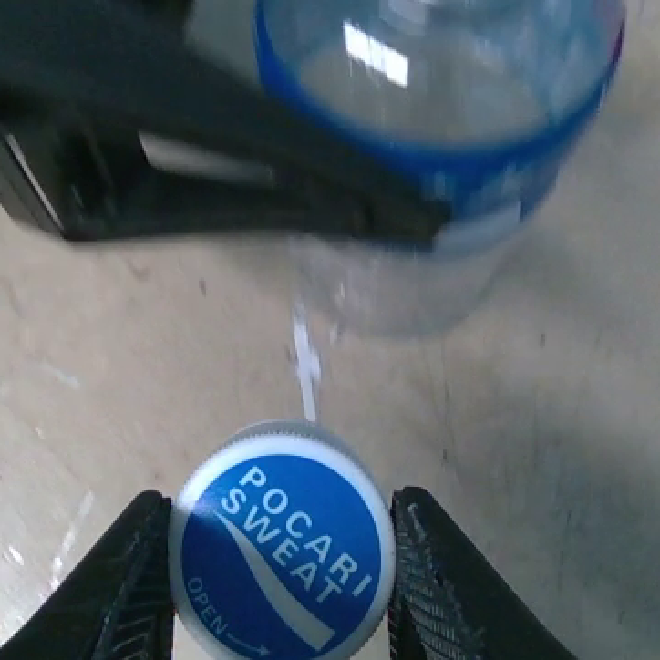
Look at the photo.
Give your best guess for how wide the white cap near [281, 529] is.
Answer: 0.029 m
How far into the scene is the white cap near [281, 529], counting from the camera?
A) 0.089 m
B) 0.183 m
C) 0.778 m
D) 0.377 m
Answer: A
